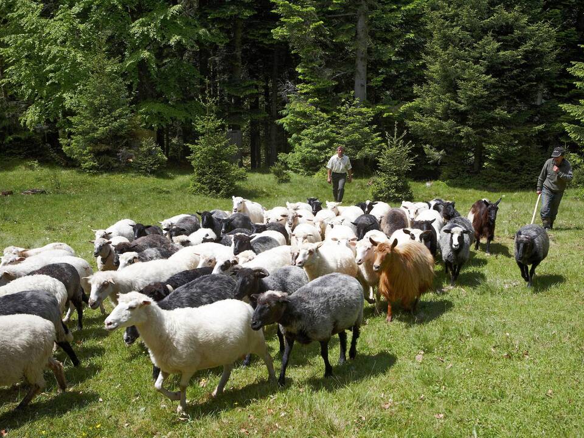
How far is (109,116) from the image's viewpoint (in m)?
21.7

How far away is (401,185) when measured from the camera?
61.1ft

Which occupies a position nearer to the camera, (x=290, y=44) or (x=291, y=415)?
(x=291, y=415)

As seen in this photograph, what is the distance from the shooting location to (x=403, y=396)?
5341mm

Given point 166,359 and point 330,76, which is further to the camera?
point 330,76

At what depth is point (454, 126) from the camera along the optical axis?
23444 mm

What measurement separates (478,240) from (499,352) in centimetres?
658

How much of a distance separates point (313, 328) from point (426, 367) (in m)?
1.75

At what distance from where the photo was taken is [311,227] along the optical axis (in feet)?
36.2

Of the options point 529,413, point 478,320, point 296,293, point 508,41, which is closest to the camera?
point 529,413

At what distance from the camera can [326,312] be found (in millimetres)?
5770

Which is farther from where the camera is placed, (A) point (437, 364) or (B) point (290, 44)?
(B) point (290, 44)

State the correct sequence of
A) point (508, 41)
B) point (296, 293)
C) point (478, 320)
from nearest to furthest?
point (296, 293), point (478, 320), point (508, 41)

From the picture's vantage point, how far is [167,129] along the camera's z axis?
31385 millimetres

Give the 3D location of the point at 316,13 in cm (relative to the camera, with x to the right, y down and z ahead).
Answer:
(146, -1216, 2514)

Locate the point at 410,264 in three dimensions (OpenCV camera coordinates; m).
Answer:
(2.24, 0.87, 7.99)

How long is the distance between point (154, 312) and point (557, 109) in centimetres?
2690

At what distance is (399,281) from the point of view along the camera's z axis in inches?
309

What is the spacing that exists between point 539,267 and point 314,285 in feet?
23.2

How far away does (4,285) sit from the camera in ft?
23.7

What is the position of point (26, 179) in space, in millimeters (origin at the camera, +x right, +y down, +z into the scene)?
(-12936, -1909, 20663)

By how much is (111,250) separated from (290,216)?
4.76 metres

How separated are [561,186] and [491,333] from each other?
7441 mm
